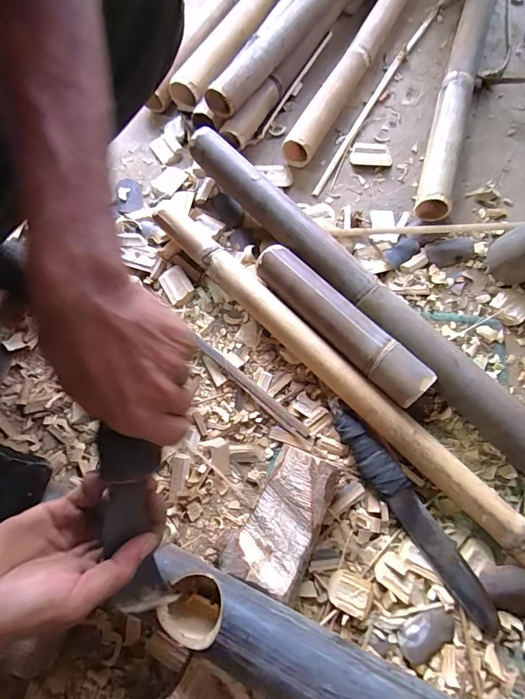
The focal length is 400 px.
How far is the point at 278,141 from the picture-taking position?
26.12 inches

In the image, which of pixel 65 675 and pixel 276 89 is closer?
pixel 65 675

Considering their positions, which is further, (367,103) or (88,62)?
(367,103)

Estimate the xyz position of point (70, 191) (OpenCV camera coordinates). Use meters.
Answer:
(-0.115, -0.096, 0.244)

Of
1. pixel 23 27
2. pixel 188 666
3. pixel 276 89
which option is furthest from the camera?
pixel 276 89

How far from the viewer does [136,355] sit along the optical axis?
0.265 m

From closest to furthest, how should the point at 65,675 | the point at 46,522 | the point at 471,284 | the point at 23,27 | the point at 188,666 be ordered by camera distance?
the point at 23,27 < the point at 46,522 < the point at 188,666 < the point at 65,675 < the point at 471,284

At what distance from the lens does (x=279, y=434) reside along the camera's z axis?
483 millimetres

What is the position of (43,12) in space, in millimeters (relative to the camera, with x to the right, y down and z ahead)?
(-121, -188, 222)

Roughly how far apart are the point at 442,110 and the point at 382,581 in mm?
677

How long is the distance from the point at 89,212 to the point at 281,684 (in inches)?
14.78

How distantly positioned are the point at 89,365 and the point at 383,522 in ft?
1.186

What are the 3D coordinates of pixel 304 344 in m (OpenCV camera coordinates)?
(0.053, -0.007, 0.485)

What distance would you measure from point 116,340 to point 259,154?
523 millimetres

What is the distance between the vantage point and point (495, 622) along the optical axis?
0.395 metres

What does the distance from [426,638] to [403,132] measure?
0.716m

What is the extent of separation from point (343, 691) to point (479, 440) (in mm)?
299

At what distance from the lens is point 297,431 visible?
1.588ft

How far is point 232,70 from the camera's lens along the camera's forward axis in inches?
23.25

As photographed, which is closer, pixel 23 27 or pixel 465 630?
pixel 23 27

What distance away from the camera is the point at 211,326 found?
0.553 meters

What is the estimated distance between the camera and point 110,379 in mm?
259

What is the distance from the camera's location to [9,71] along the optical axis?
0.236 meters
